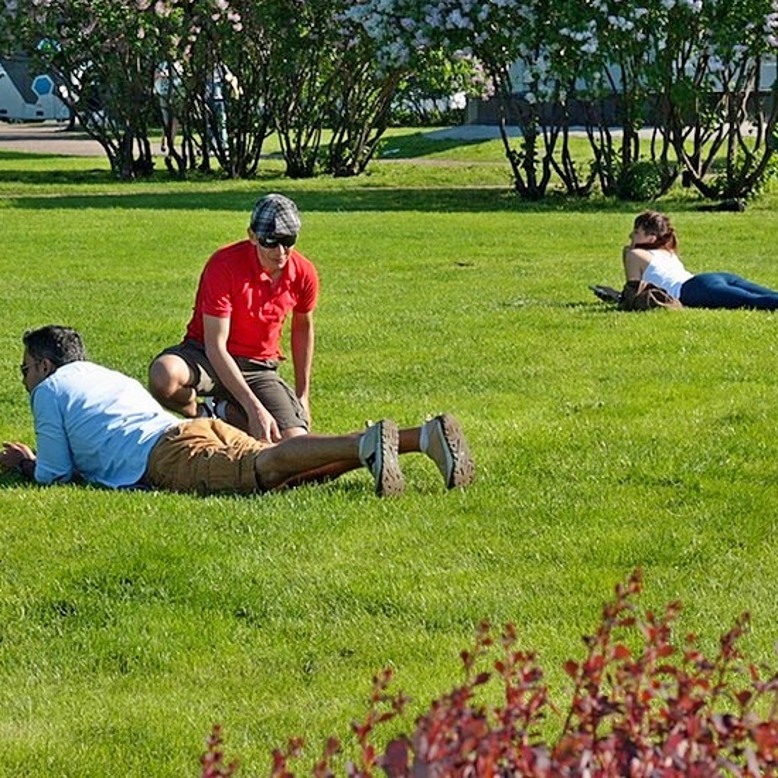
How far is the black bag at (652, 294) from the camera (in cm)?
1543.8
